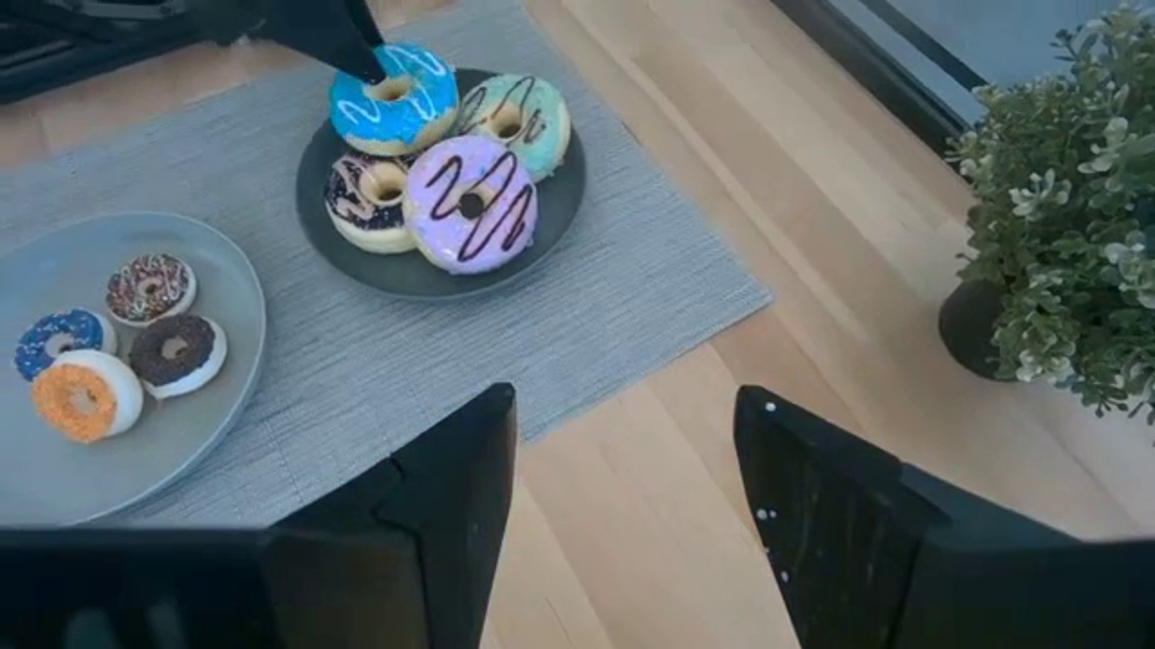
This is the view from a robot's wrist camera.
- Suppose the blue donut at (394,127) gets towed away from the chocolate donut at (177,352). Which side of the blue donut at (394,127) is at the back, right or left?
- Left
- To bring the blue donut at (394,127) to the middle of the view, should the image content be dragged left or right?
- Right
